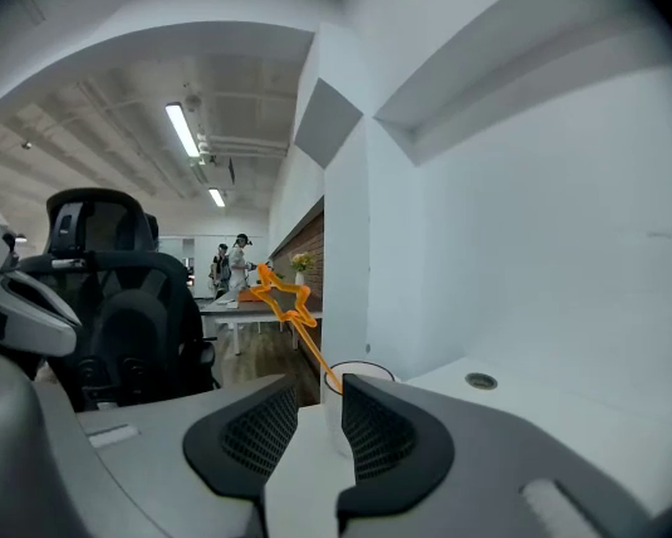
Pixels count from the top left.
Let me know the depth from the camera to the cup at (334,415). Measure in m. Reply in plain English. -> From where the picture was taken, the cup at (334,415) is about 0.165 m away.
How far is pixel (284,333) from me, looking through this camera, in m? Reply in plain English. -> From the lens, pixel (284,333) is about 2.630 m away.
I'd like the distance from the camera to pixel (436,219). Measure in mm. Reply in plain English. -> Pixel (436,219) appears at a camera distance of 518 mm.
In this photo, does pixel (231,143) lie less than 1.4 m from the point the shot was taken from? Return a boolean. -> False
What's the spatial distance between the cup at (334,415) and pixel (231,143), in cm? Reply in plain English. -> Measured in 3D, the distance from the cup at (334,415) to pixel (231,143) is 321.5 cm.
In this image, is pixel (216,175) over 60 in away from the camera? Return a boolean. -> True
